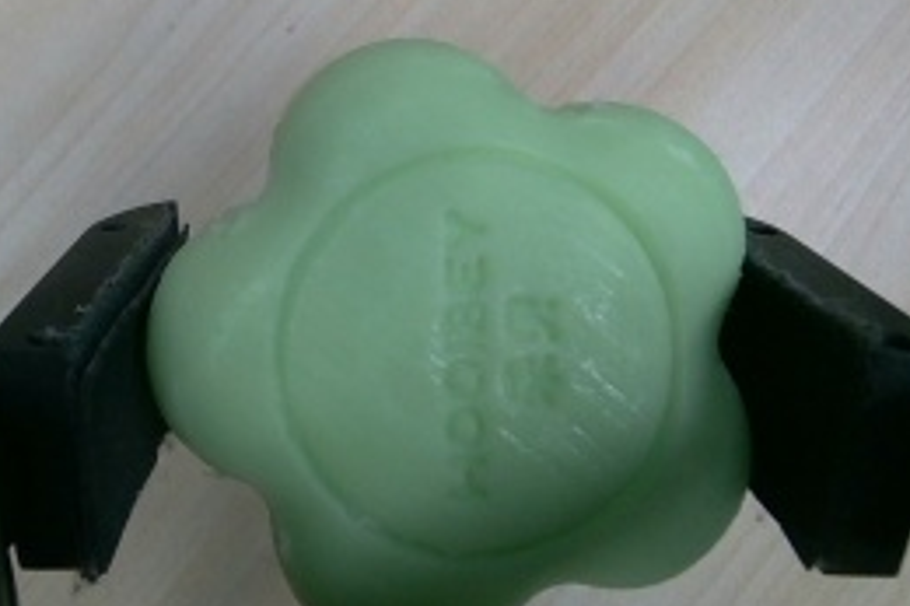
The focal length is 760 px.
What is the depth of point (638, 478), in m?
0.07
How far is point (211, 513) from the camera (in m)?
0.15
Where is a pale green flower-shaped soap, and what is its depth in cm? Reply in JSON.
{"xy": [435, 362], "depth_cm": 7.0}
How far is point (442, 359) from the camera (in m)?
0.07
